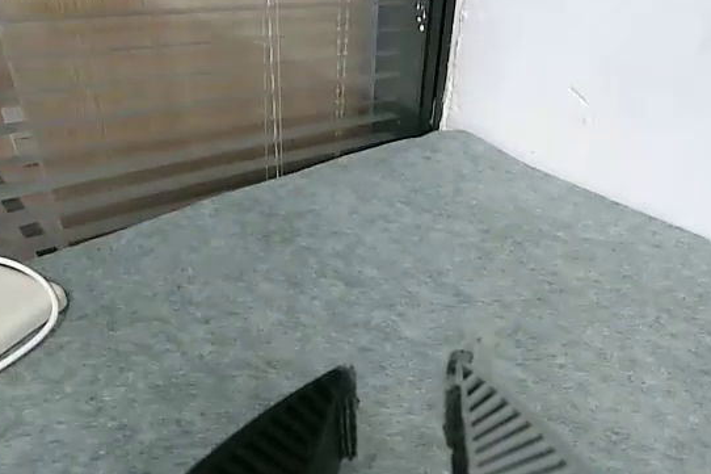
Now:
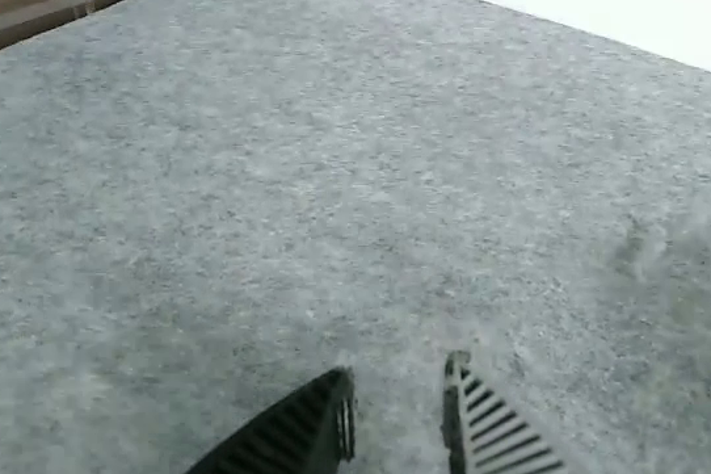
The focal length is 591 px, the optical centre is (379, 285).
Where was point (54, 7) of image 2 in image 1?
[253, 166]
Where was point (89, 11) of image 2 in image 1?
[279, 173]
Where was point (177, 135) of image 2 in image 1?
[341, 289]
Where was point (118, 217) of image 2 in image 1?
[286, 353]
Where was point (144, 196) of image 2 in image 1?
[309, 338]
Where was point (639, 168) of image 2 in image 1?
out of view
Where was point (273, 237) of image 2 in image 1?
[414, 393]
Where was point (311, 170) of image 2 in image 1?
[453, 336]
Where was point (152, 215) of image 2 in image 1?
[314, 356]
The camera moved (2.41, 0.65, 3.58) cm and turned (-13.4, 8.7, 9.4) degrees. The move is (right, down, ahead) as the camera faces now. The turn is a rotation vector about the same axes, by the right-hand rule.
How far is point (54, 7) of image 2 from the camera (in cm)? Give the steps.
In image 1: (253, 166)
Lens distortion: small
Corrected for the turn = (253, 166) rotated by (13.4, -8.7, -9.4) degrees = (108, 36)
Shift in x = 108 - 54 = 54 px
Pixels from centre = 108 - 379 = -271 px
Depth = (focal length * move right - pixels from centre * move ahead) / shift = (591 * 2.41 - (-271) * 3.58) / 54 = (1424.31 - (-970.18)) / 54 = 2394.49 / 54 = 44.3 cm
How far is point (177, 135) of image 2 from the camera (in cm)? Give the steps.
In image 1: (341, 289)
Lens distortion: small
Corrected for the turn = (341, 289) rotated by (13.4, -8.7, -9.4) degrees = (237, 162)
Shift in x = 237 - 177 = 60 px
Pixels from centre = 237 - 379 = -142 px
Depth = (focal length * move right - pixels from centre * move ahead) / shift = (591 * 2.41 - (-142) * 3.58) / 60 = (1424.31 - (-508.36)) / 60 = 1932.67 / 60 = 32.2 cm
